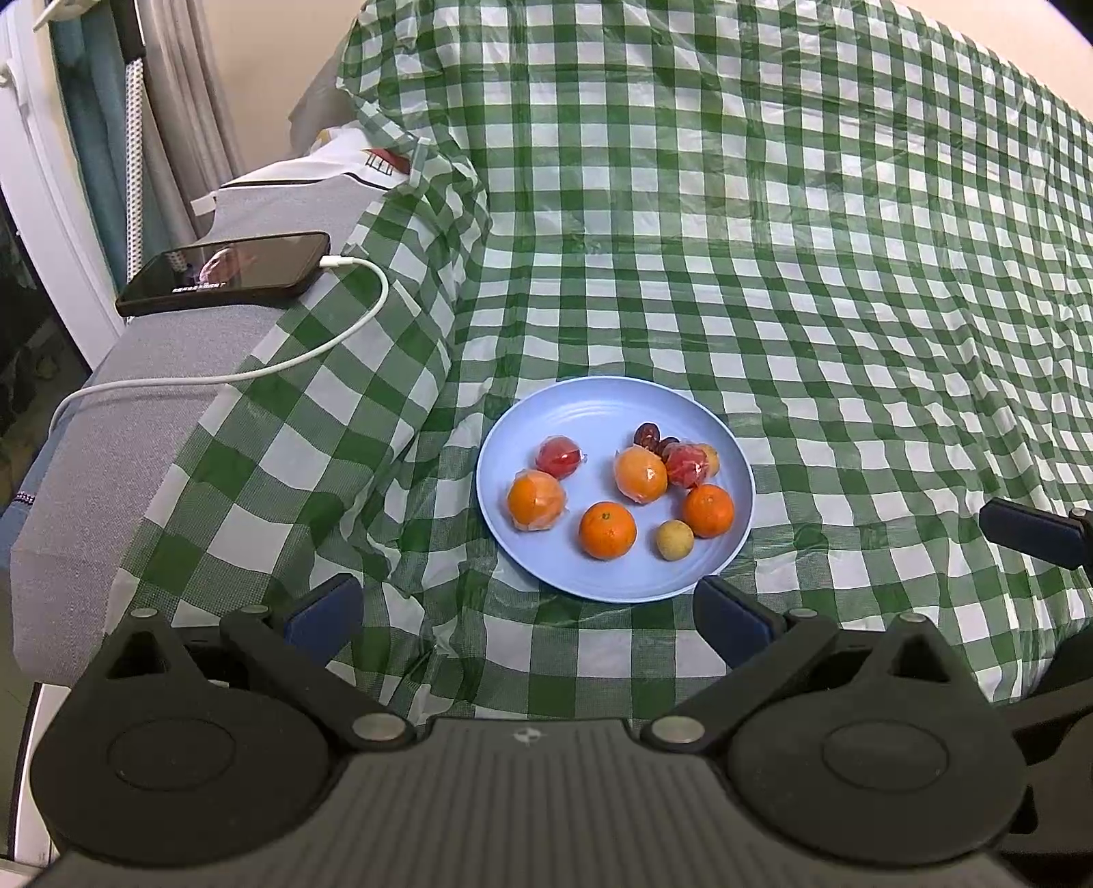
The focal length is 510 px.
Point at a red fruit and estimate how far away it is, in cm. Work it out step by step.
Position in the image: (559, 458)
Endpoints: (539, 447), (578, 465)
Apparent span = √((578 - 539)² + (465 - 447)²) = 43 px
Actual span ≈ 3.1 cm
Distance = focal length × actual span / apparent span = 510 × 3.1 / 43 = 36.8 cm
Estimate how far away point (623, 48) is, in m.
0.477
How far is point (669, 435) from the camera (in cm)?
39.5
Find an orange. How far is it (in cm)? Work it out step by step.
Position in the image: (609, 531)
Endpoints: (607, 501), (607, 559)
Apparent span = 559 - 501 = 58 px
Actual span ≈ 3.8 cm
Distance = focal length × actual span / apparent span = 510 × 3.8 / 58 = 33.4 cm
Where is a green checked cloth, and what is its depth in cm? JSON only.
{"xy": [818, 220], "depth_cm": 55.2}
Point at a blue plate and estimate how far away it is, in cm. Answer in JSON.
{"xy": [601, 411], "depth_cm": 41.1}
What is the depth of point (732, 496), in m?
0.349
